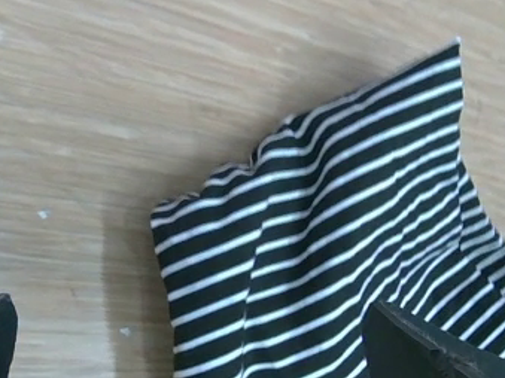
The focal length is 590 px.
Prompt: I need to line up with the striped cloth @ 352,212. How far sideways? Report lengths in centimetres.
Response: Right 6 cm

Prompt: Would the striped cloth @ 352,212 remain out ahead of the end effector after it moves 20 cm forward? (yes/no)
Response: No

